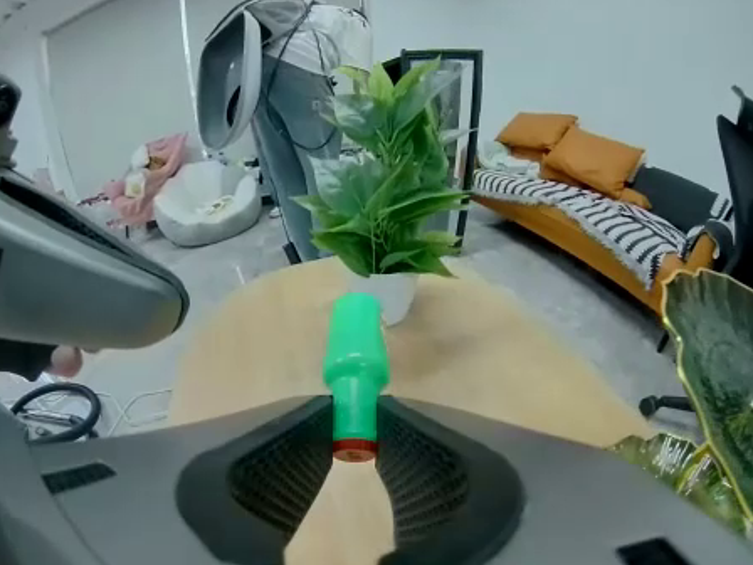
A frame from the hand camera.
Question: Exceeds 2 centimetres in width: the green bottle?
Answer: Yes.

Question: Compute the depth of the green bottle in camera coordinates. In centimeters, please. No need to be exact. Number only.
Answer: 12

